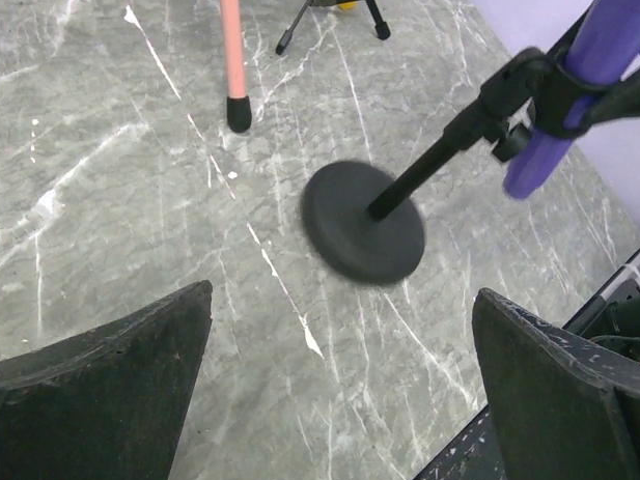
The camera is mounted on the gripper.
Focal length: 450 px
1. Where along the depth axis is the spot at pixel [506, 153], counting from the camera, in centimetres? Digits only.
30.8
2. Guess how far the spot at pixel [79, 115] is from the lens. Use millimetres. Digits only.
318
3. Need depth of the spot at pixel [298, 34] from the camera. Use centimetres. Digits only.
47.6
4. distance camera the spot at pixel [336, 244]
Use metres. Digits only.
0.343
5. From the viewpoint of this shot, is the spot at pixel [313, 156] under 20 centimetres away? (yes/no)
no
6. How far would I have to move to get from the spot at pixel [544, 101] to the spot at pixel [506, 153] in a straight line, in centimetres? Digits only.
4.9
